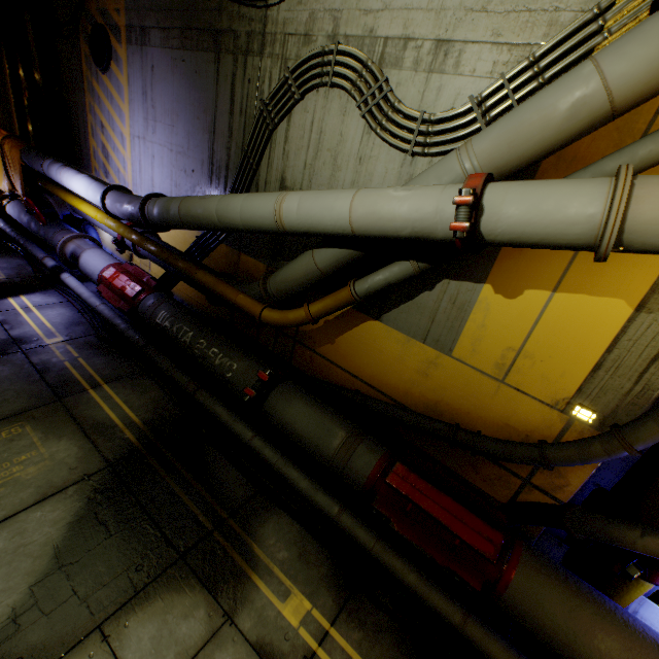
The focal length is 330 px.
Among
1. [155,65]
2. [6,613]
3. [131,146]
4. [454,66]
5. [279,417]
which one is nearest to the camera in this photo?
[6,613]

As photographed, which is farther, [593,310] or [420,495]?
[420,495]

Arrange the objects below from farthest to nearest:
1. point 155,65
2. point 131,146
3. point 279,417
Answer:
point 131,146 → point 155,65 → point 279,417

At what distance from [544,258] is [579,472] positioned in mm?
2441

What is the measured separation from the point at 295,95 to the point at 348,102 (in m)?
0.86

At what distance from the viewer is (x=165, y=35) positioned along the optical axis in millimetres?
5863

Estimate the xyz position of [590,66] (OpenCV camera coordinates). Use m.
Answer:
(1.90, -1.91, 2.39)

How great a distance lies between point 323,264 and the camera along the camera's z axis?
4.19m

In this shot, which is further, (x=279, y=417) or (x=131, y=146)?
(x=131, y=146)

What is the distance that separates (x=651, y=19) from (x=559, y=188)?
48.2 inches

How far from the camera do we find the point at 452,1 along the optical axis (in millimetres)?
3334

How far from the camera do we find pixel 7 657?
2.51 metres

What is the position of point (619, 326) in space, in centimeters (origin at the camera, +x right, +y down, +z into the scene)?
(282, -3, 321)

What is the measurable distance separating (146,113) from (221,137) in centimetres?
244

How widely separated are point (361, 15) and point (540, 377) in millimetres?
4674

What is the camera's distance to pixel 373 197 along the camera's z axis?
10.2 feet

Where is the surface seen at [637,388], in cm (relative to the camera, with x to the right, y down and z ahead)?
(303, 58, 324)

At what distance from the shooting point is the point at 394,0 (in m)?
3.63

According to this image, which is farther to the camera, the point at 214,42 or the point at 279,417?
the point at 214,42

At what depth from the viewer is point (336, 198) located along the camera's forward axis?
335cm

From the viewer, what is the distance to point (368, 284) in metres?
3.91

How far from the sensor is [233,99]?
5320 mm

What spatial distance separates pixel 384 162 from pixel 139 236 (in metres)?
4.67
